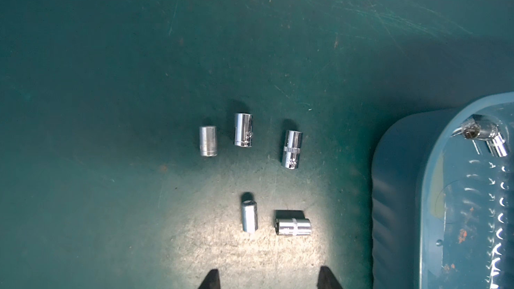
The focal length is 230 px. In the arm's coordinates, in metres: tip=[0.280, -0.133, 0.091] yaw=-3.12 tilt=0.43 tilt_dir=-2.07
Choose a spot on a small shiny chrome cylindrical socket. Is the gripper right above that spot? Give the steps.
Small shiny chrome cylindrical socket: pixel (243, 118)
Where the gripper would land: (247, 191)
Error right in the picture ≈ -0.003 m
Error up in the picture ≈ 0.050 m
Picture right, in the arm's axes = (cos(yaw), sin(yaw)) = (cos(-3.12), sin(-3.12)) = (-1.000, -0.022)
Picture up, in the arm's axes = (-sin(yaw), cos(yaw)) = (0.022, -1.000)
Move = error right × picture right + error up × picture up = -0.003 × (-1.000, -0.022) + 0.050 × (0.022, -1.000) = (0.004, -0.050) m
Target = tip + move = (0.280, -0.133) + (0.004, -0.050) = (0.284, -0.183) m
Length of the move = √(0.004² + (-0.050)²) = 0.050 m
Lined up (within 0.02 m)? 0.050 ≥ 0.02, so no
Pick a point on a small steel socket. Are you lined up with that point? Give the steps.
Small steel socket: pixel (206, 132)
Where the gripper would land: (247, 191)
Error right in the picture ≈ -0.027 m
Error up in the picture ≈ 0.043 m
Picture right, in the arm's axes = (cos(yaw), sin(yaw)) = (cos(-3.12), sin(-3.12)) = (-1.000, -0.022)
Picture up, in the arm's axes = (-sin(yaw), cos(yaw)) = (0.022, -1.000)
Move = error right × picture right + error up × picture up = -0.027 × (-1.000, -0.022) + 0.043 × (0.022, -1.000) = (0.028, -0.042) m
Target = tip + move = (0.280, -0.133) + (0.028, -0.042) = (0.308, -0.175) m
Length of the move = √(0.028² + (-0.042)²) = 0.050 m
Lined up (within 0.02 m)? 0.050 ≥ 0.02, so no
